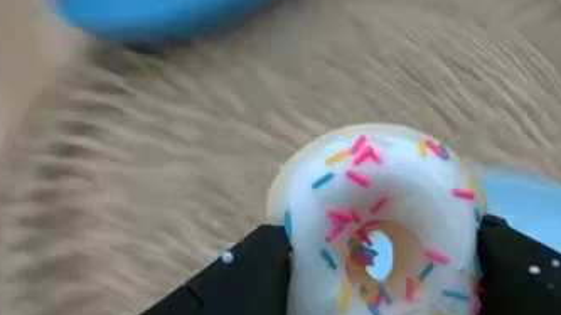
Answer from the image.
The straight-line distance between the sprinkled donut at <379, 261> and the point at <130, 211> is 8 inches.
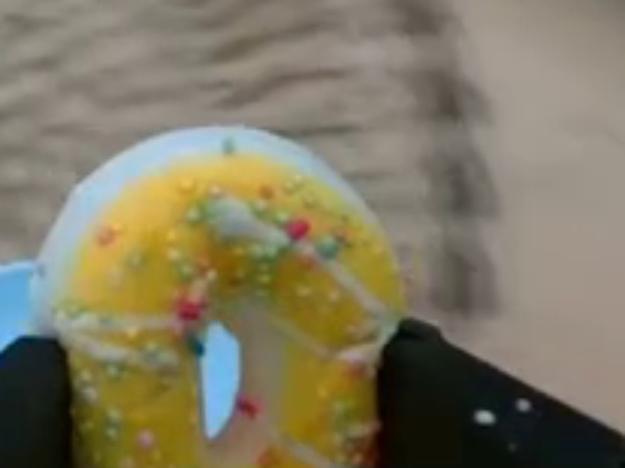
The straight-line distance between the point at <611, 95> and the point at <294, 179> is 7 inches.
